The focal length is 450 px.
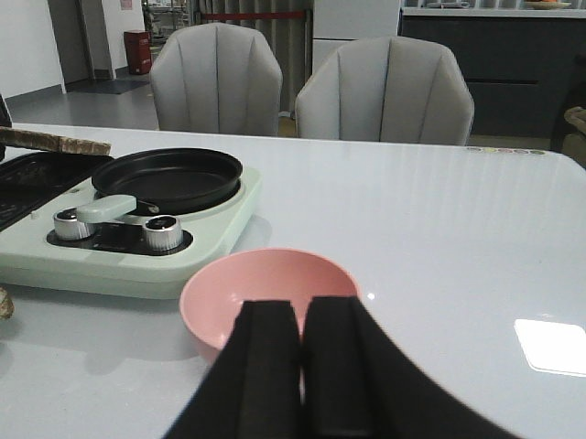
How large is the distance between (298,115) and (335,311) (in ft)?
3.881

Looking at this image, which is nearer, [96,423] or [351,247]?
[96,423]

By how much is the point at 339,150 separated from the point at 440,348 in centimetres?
52.4

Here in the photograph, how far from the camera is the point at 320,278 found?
377 millimetres

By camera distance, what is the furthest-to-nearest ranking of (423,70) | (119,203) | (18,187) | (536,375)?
(423,70) > (18,187) > (119,203) > (536,375)

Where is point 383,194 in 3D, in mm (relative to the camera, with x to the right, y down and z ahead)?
(135, -21, 655)

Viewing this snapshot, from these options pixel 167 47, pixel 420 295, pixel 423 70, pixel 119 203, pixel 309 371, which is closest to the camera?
pixel 309 371

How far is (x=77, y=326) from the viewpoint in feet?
1.276

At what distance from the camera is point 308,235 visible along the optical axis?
1.766 ft

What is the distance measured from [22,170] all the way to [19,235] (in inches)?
7.91

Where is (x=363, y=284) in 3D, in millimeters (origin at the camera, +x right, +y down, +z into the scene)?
(73, 75, 447)

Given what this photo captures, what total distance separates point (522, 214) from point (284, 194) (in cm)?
31.9

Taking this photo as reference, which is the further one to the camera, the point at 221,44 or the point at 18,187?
the point at 221,44

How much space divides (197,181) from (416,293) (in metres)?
0.282

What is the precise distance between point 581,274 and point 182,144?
2.193 ft

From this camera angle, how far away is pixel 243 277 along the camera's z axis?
384mm

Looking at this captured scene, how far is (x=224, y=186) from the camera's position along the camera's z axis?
0.471m

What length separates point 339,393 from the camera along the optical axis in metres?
0.080

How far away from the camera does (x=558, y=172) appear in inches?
28.95

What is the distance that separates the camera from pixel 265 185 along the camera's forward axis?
680 mm

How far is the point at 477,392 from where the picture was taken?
12.86 inches

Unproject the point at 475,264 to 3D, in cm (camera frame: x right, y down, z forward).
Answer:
(19.7, 5.9, 48.2)

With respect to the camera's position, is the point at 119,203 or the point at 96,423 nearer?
the point at 96,423
